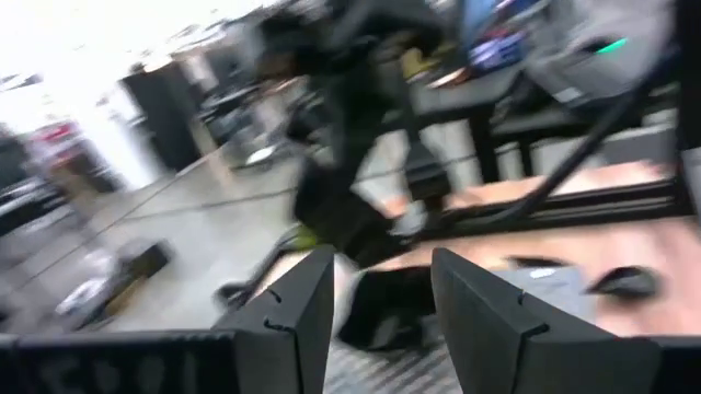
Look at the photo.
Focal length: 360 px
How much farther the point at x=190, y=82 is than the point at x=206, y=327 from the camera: 2.58 m.
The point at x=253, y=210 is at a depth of 3.43 m.
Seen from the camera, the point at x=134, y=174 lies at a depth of 4.74 m.
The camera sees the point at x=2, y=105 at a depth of 3.89 m.
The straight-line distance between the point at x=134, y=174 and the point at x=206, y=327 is 3.52 m.
